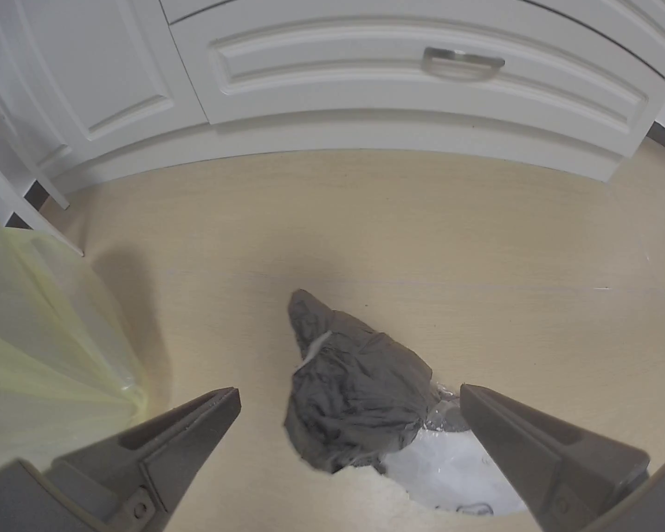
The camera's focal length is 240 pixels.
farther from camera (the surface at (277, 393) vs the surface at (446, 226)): The surface at (446, 226).
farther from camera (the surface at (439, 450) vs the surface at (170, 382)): The surface at (170, 382).
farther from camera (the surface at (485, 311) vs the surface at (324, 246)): The surface at (324, 246).
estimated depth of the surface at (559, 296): 220 mm.
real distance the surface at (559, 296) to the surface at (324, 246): 301 mm.
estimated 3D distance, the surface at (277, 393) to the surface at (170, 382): 136 mm.
